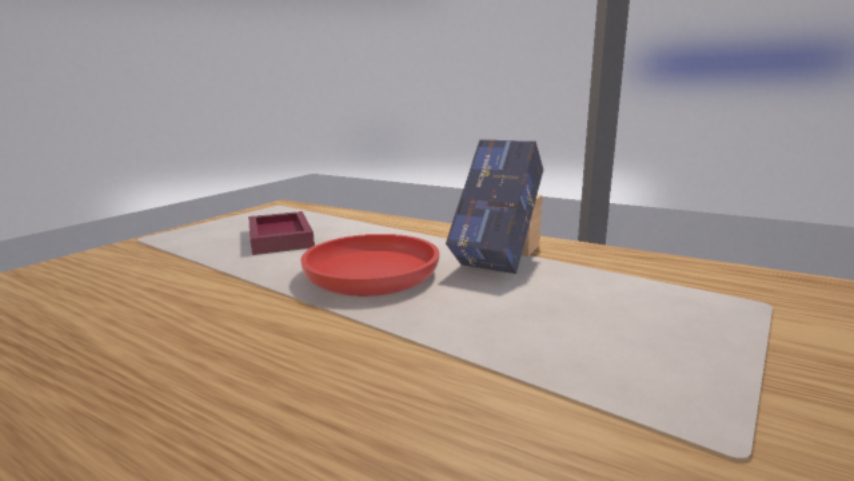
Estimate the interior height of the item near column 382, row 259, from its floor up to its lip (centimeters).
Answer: 1.6 cm
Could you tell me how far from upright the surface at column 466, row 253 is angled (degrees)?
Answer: 46°
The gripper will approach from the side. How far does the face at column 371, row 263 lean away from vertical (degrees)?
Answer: 90°
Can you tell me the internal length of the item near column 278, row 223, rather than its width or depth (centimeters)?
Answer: 8.5 cm
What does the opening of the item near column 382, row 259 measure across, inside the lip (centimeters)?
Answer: 11.9 cm
